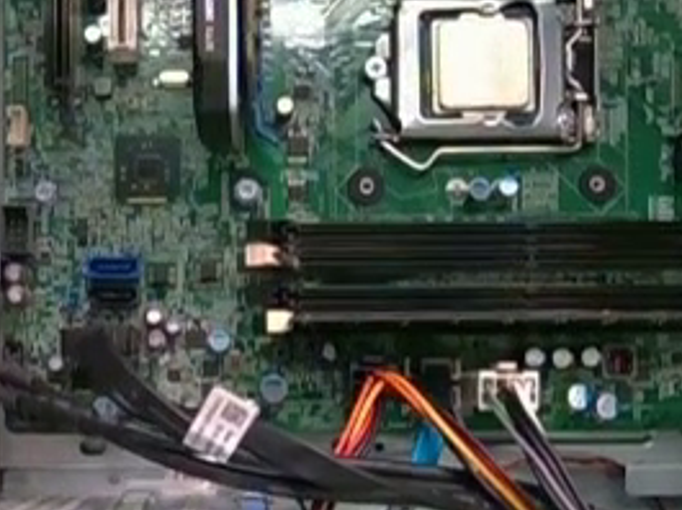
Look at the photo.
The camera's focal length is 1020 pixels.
### From the camera, how far is the spot at (x=492, y=493)?
[1] 28cm [2] 40cm
1

### From the camera, how far is the spot at (x=168, y=122)?
[1] 8cm [2] 70cm [3] 16cm [4] 34cm
4

### What's the z-distance of the spot at (x=626, y=209) from the camera?
[1] 51cm [2] 35cm [3] 75cm [4] 110cm
2

### At what distance from the camera does the spot at (x=415, y=312) appear?
[1] 51cm [2] 32cm [3] 82cm
2

### Find the distance between the spot at (x=428, y=153) and the camera.
[1] 72cm [2] 34cm
2

